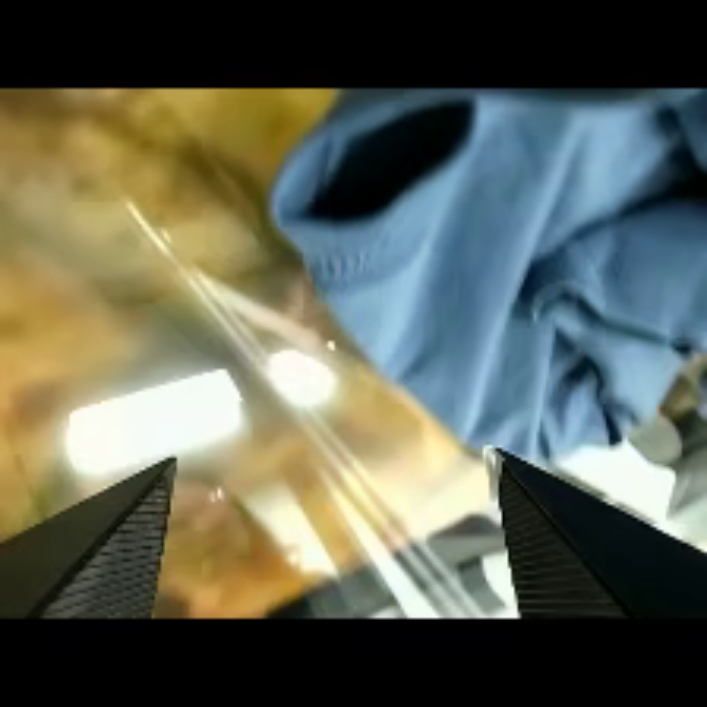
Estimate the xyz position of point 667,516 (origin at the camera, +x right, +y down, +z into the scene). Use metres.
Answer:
(0.216, 0.096, 0.484)

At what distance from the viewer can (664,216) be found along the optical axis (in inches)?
11.24

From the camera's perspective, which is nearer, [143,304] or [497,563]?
[143,304]

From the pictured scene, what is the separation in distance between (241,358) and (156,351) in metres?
0.028

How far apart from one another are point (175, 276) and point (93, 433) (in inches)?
2.29

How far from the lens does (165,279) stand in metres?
0.245

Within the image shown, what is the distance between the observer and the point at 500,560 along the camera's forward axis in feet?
1.310

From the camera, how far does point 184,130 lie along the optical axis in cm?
22.5

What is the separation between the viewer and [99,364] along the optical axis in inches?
9.49

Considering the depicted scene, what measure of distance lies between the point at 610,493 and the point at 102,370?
30.6 centimetres

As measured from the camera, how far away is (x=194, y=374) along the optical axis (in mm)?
248

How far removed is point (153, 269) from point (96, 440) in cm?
5.9

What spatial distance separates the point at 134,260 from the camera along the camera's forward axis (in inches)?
9.35

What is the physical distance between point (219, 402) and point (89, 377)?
0.140ft

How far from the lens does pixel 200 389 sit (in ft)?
0.820

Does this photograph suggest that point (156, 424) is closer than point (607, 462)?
Yes

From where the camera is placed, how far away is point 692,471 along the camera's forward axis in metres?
0.468

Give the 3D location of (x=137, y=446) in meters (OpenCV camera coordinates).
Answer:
(-0.065, 0.027, 0.256)

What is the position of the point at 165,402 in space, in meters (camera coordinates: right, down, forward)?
(-0.054, 0.012, 0.249)

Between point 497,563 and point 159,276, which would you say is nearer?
point 159,276
